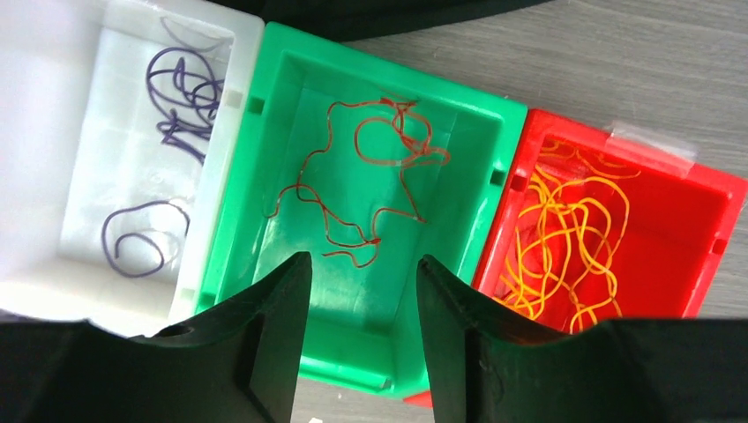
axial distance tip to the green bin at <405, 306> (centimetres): 3
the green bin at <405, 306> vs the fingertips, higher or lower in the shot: lower
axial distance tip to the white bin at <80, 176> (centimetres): 8
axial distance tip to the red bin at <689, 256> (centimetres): 3
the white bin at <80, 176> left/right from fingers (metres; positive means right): -0.17
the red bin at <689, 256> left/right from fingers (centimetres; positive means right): 17
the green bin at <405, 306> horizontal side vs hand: right
